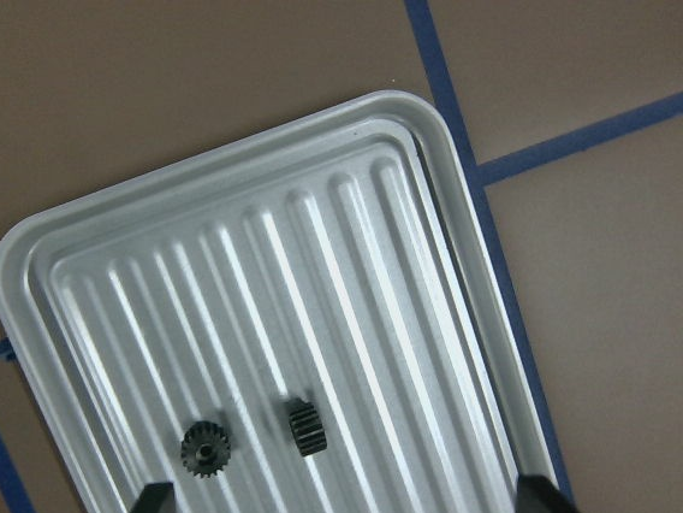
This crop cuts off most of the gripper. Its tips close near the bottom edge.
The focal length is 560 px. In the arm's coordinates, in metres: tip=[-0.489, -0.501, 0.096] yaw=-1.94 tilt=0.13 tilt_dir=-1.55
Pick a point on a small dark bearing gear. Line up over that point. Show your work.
Small dark bearing gear: pixel (206, 446)
Going straight down, the gripper lands at: (305, 411)
Offset right in the image ≈ -0.044 m
Offset up in the image ≈ -0.015 m
Image right, in the arm's axes = (cos(yaw), sin(yaw)) = (cos(-1.94), sin(-1.94)) = (-0.361, -0.933)
Image up, in the arm's axes = (-sin(yaw), cos(yaw)) = (0.933, -0.361)
Move = offset right × image right + offset up × image up = -0.044 × (-0.361, -0.933) + (-0.015) × (0.933, -0.361) = (0.002, 0.046) m
New position = tip + move = (-0.489, -0.501) + (0.002, 0.046) = (-0.487, -0.455) m
Distance to move = √(0.002² + 0.046²) = 0.046 m
Lined up already (within 0.02 m)? 0.046 ≥ 0.02, so no
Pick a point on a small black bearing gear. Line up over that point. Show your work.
Small black bearing gear: pixel (307, 428)
Going straight down, the gripper lands at: (305, 411)
Offset right in the image ≈ 0.000 m
Offset up in the image ≈ -0.006 m
Image right, in the arm's axes = (cos(yaw), sin(yaw)) = (cos(-1.94), sin(-1.94)) = (-0.361, -0.933)
Image up, in the arm's axes = (-sin(yaw), cos(yaw)) = (0.933, -0.361)
Move = offset right × image right + offset up × image up = 0.000 × (-0.361, -0.933) + (-0.006) × (0.933, -0.361) = (-0.006, 0.002) m
New position = tip + move = (-0.489, -0.501) + (-0.006, 0.002) = (-0.495, -0.499) m
Distance to move = √((-0.006)² + 0.002²) = 0.006 m
Lined up already (within 0.02 m)? 0.006 < 0.02, so yes
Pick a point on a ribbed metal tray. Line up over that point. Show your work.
Ribbed metal tray: pixel (304, 259)
Going straight down, the gripper lands at: (305, 411)
Offset right in the image ≈ 0.003 m
Offset up in the image ≈ 0.065 m
Image right, in the arm's axes = (cos(yaw), sin(yaw)) = (cos(-1.94), sin(-1.94)) = (-0.361, -0.933)
Image up, in the arm's axes = (-sin(yaw), cos(yaw)) = (0.933, -0.361)
Move = offset right × image right + offset up × image up = 0.003 × (-0.361, -0.933) + 0.065 × (0.933, -0.361) = (0.060, -0.026) m
New position = tip + move = (-0.489, -0.501) + (0.060, -0.026) = (-0.429, -0.527) m
Distance to move = √(0.060² + (-0.026)²) = 0.065 m
Lined up already (within 0.02 m)? 0.065 ≥ 0.02, so no
